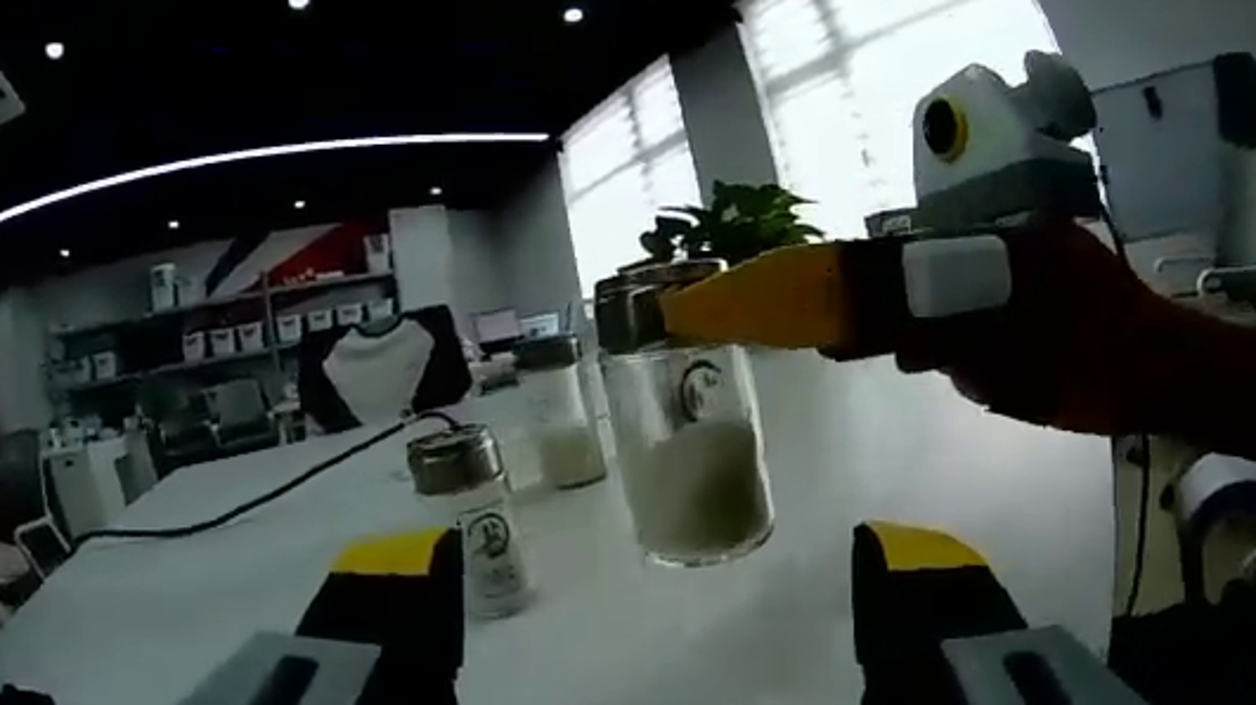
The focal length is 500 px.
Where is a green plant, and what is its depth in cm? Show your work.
Pixel: (748, 221)
Opposite edges: (656, 221), (812, 226)
Size in the image = √((812 − 656)² + (226 − 221)²) = 156 px
Real size ≈ 33.1 cm
Distance = focal length × real size / size in the image = 500 × 33.1 / 156 = 106.1 cm
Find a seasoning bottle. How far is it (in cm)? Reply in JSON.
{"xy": [452, 464], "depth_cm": 19.3}
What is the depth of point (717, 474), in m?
0.128
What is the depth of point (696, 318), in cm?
12.0
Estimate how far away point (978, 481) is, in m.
0.219
